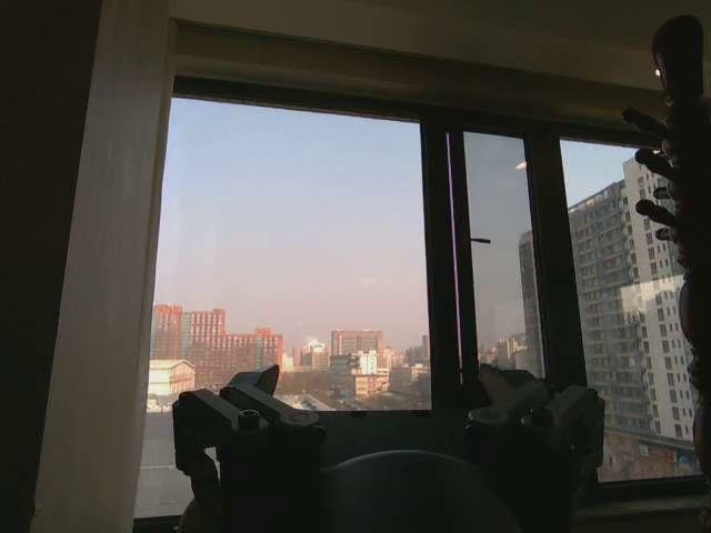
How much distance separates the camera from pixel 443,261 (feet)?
4.4 ft
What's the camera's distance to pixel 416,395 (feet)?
4.1 ft
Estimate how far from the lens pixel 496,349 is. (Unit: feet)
4.3 ft
